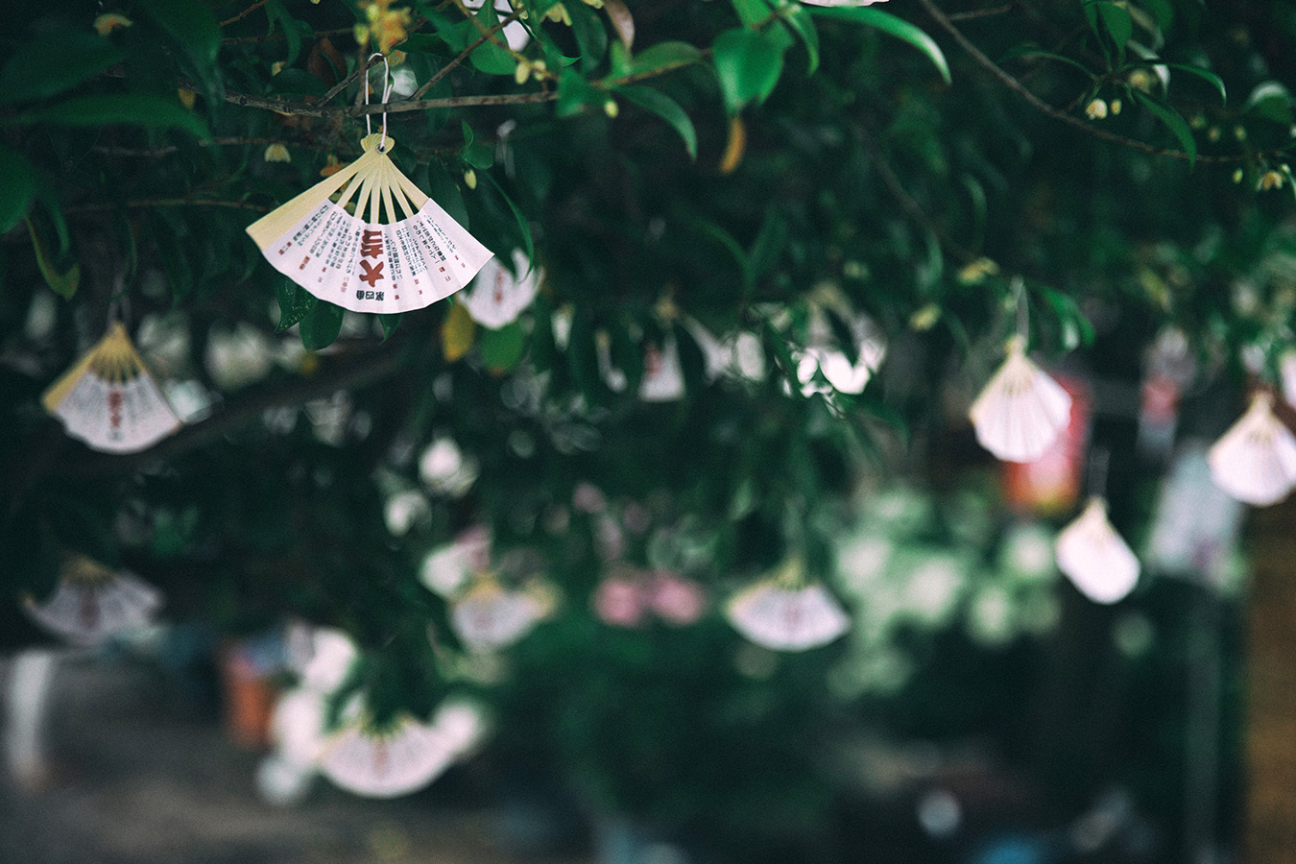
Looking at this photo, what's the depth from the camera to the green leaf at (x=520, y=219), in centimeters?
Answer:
Around 52.9 cm.
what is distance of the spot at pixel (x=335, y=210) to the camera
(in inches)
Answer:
Looks like 20.2 in.
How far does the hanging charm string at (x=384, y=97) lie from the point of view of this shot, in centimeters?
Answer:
It's roughly 51.5 cm from the lens.
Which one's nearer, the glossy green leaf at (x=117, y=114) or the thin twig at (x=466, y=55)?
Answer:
It's the glossy green leaf.
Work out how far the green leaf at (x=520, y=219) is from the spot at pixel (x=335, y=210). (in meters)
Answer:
Looks like 0.079 m.
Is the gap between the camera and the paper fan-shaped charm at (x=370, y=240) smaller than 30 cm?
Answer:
no
